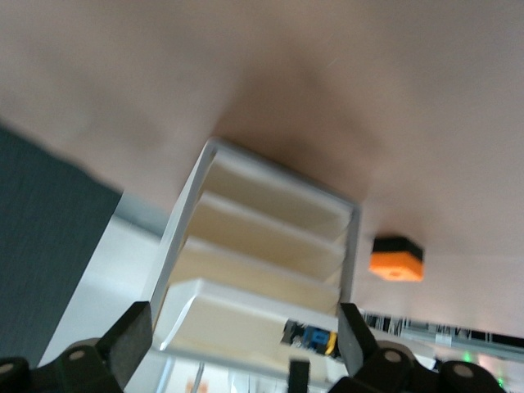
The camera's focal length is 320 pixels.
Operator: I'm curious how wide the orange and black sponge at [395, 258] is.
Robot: 9.8 cm
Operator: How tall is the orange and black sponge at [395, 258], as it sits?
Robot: 6.2 cm
